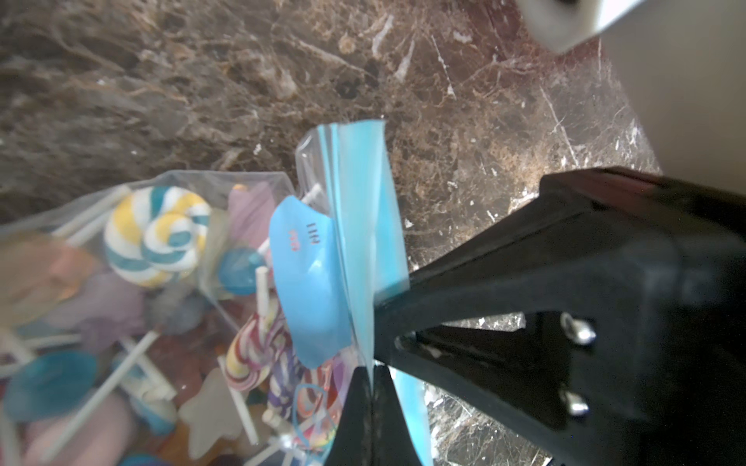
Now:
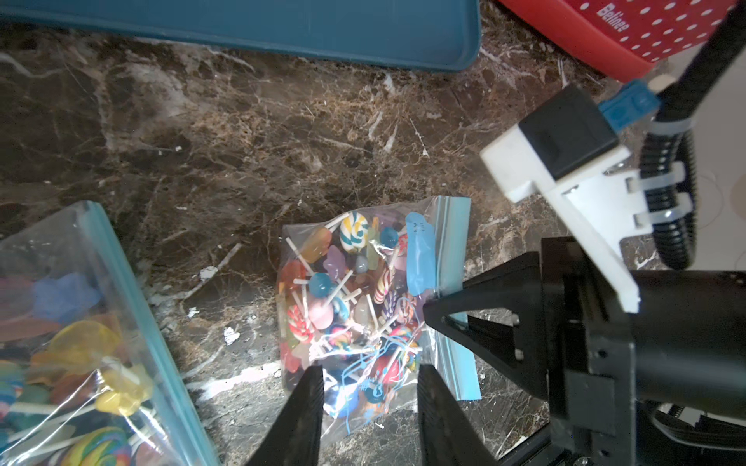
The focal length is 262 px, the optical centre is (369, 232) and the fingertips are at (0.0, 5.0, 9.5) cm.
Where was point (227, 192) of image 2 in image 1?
[104, 115]
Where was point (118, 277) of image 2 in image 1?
out of view
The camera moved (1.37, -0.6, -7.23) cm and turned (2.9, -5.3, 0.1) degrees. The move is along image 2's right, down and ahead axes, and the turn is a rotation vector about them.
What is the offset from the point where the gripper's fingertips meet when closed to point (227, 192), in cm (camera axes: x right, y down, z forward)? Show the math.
Match in image 1: (104, 115)
Lens distortion: small
Without the rotation = (104, 115) rotated by (-2.9, 5.3, -0.1) degrees = (153, 140)
Shift in x = 153 − 227 = -74 px
Pixels from centre = 153 − 369 = -216 px
Depth = (focal length × move right − pixels from centre × move ahead) / shift = (262 × 1.37 − (-216) × (-7.23)) / (-74) = (358.94 − 1561.68) / (-74) = -1202.74 / (-74) = 16.3 cm
Right of the camera = (x − centre x) × depth / focal length = (227 − 369) × 16.3 / 262 = -8.8 cm
Down from the camera = (y − centre y) × depth / focal length = (192 − 232) × 16.3 / 262 = -2.5 cm
Offset = (right, down, depth) − fingertips = (-8.8, -2.5, 16.3) − (0.0, 5.0, 9.5) = (-8.8, -7.5, 6.8) cm
Between the fingers? no
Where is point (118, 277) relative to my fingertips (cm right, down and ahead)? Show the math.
Match in image 1: out of view, so can't triangulate
Depth ≈ 13.3 cm
Right of the camera ≈ -12.8 cm
Down from the camera ≈ 2.1 cm
Offset = (right, down, depth) − fingertips = (-12.8, 2.1, 13.3) − (0.0, 5.0, 9.5) = (-12.8, -2.9, 3.8) cm
Between the fingers? no
